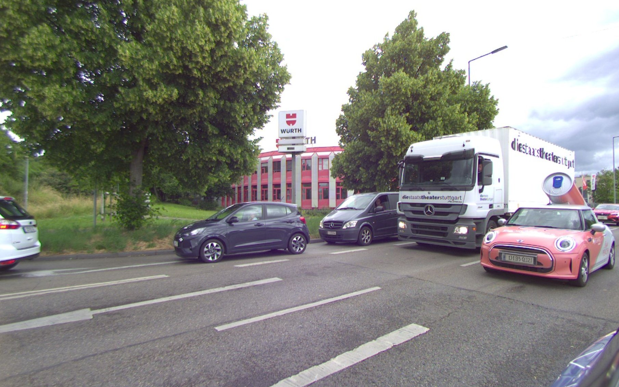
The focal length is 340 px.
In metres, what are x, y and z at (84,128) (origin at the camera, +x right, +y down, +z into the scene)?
(-7.02, -1.95, 10.58)

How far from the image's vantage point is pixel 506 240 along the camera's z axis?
256 inches

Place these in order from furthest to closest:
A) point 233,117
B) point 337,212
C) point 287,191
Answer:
1. point 287,191
2. point 337,212
3. point 233,117

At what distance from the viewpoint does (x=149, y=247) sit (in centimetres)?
1045

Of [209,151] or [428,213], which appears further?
[209,151]

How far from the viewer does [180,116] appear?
10.1m

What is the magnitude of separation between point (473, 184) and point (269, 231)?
5.54 m

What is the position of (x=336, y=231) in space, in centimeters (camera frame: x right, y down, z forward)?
(91, 125, 1159)

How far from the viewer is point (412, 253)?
30.3ft

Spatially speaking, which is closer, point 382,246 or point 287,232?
point 287,232

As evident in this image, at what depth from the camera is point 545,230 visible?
6355mm

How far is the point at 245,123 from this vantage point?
11.5 metres

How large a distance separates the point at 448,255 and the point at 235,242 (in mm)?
5586

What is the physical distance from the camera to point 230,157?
13033 millimetres

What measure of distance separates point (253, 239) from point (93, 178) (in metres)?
8.00

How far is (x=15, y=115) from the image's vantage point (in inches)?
402

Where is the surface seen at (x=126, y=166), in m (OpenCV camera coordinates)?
(-6.64, -0.94, 12.33)

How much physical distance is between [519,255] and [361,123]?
46.5 feet

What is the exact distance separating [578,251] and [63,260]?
1152 centimetres

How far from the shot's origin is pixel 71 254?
9.41 meters

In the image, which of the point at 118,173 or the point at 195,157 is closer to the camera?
the point at 195,157

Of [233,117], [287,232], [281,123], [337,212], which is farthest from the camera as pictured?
[281,123]

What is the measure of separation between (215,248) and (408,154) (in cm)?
648
